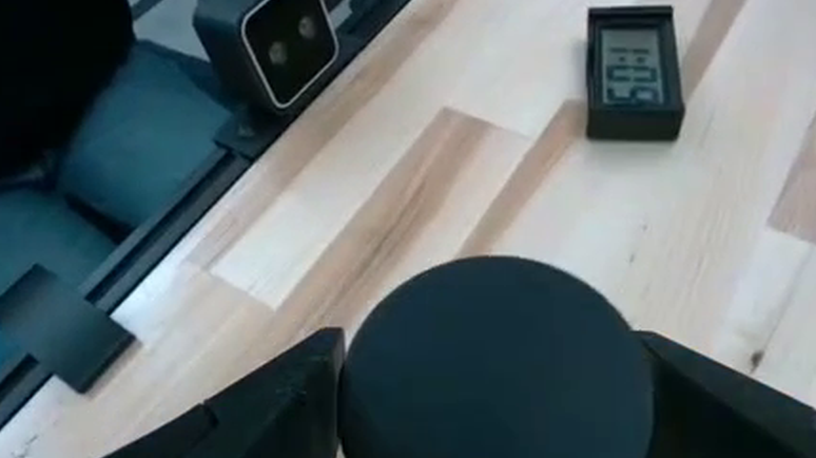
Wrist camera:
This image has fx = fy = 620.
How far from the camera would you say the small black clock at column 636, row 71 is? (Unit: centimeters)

about 24.3cm

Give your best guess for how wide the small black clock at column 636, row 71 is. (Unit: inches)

about 1.4in

